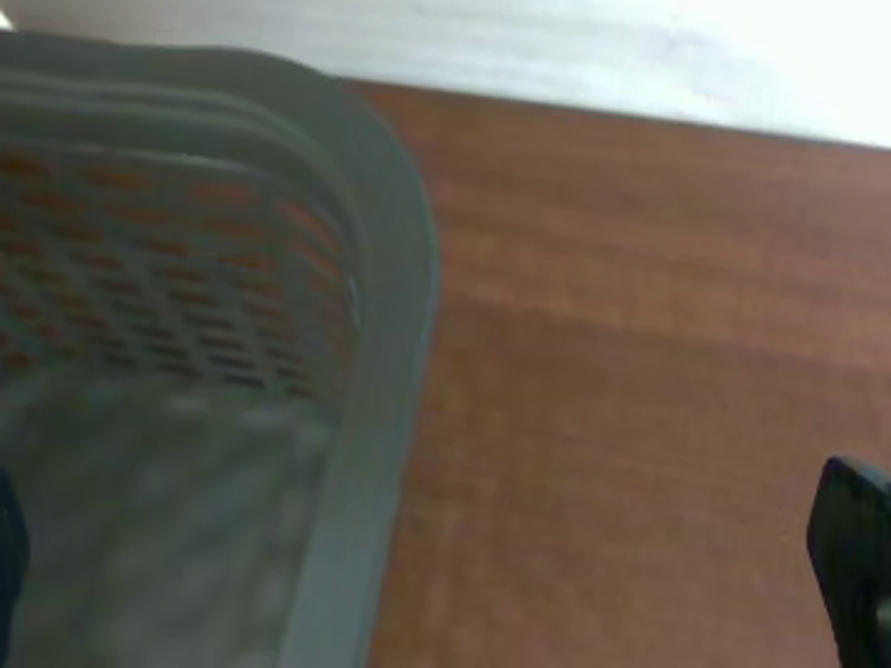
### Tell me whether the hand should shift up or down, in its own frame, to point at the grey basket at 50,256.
down

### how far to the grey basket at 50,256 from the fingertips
278 mm

